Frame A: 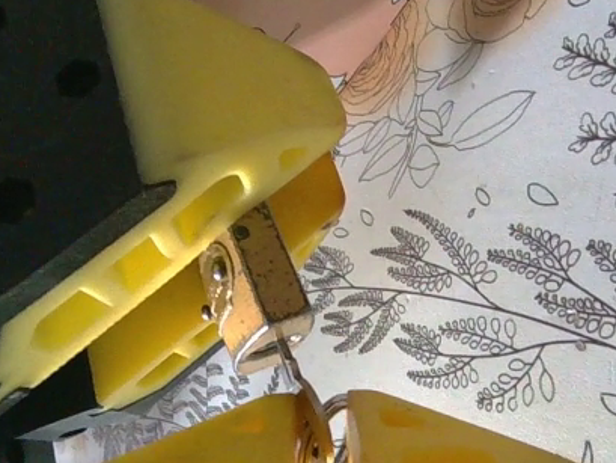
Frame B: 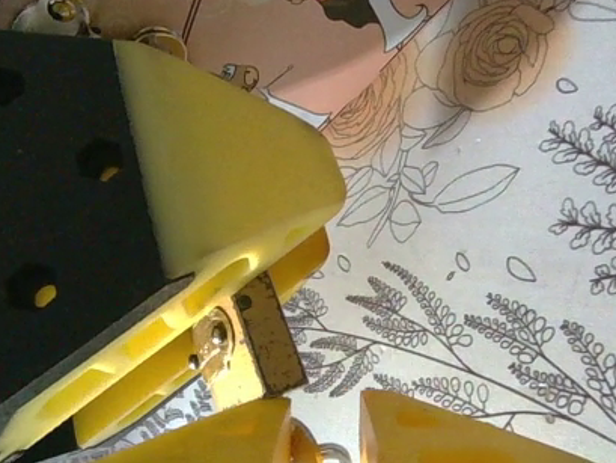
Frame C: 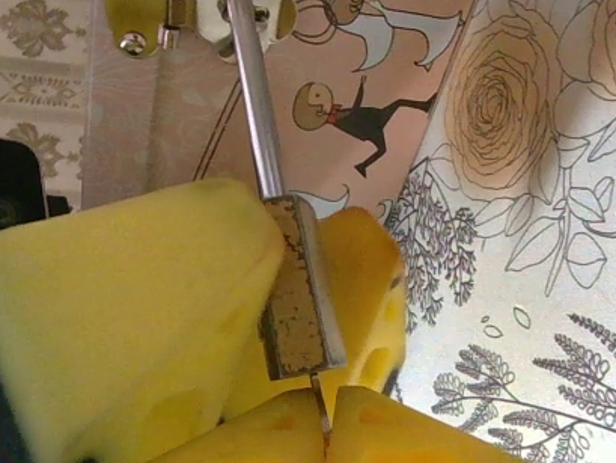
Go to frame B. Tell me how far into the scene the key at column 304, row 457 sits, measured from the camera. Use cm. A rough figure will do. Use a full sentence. The depth at the key at column 304, row 457 is 10 cm.
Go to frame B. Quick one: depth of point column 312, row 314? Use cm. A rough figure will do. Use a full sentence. The distance from the camera to point column 312, row 314 comes out to 15 cm.
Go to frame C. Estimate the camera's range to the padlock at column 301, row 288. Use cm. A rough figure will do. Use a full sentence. Looking through the camera, the padlock at column 301, row 288 is about 9 cm away.
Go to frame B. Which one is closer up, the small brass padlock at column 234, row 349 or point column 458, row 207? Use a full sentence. Weighing the small brass padlock at column 234, row 349 against point column 458, row 207 for camera distance, the nearer is the small brass padlock at column 234, row 349.
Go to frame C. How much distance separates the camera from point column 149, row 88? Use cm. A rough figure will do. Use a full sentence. From the look of it, point column 149, row 88 is 12 cm from the camera.
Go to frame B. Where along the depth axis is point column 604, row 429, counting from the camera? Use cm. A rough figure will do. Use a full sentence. The image puts point column 604, row 429 at a depth of 10 cm.
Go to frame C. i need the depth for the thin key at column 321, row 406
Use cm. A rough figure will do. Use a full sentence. The range from the camera to the thin key at column 321, row 406 is 8 cm.
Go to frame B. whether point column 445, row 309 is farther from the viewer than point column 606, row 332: yes
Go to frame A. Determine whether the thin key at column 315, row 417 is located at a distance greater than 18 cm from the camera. no
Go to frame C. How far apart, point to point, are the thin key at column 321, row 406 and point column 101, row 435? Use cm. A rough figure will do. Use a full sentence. The distance separating the thin key at column 321, row 406 and point column 101, row 435 is roughly 3 cm.
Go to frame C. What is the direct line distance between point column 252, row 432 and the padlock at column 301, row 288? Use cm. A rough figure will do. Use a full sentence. The real-world distance between point column 252, row 432 and the padlock at column 301, row 288 is approximately 2 cm.
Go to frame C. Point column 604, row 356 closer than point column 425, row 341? yes
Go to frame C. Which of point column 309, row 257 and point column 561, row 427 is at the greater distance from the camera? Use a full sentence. Of point column 309, row 257 and point column 561, row 427, the more distant from the viewpoint is point column 561, row 427.
